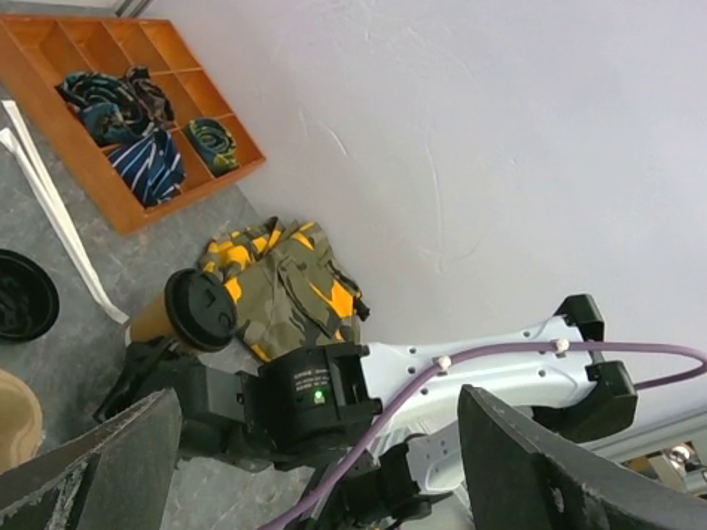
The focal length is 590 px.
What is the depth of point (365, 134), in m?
0.891
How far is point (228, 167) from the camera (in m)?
0.843
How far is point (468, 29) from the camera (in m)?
0.787
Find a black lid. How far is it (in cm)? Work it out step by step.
Pixel: (200, 305)
Opposite edges: (200, 273), (200, 349)
Apparent span = 349 - 273 = 76 px
Physical span: about 7.6 cm
Distance from the camera = focal length * physical span / apparent span = 590 * 7.6 / 76 = 59.0 cm
